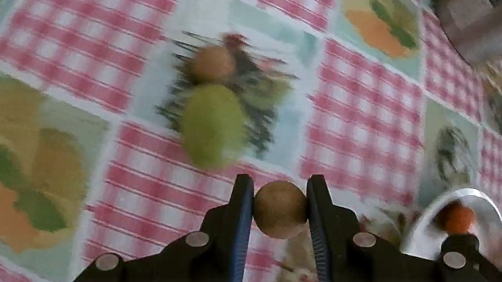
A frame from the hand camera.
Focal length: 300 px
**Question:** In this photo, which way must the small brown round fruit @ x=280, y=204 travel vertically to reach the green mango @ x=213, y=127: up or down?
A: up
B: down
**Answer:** A

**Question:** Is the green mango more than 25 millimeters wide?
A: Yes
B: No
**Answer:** A

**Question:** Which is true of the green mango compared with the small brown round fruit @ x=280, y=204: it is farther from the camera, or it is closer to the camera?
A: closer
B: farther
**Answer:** B

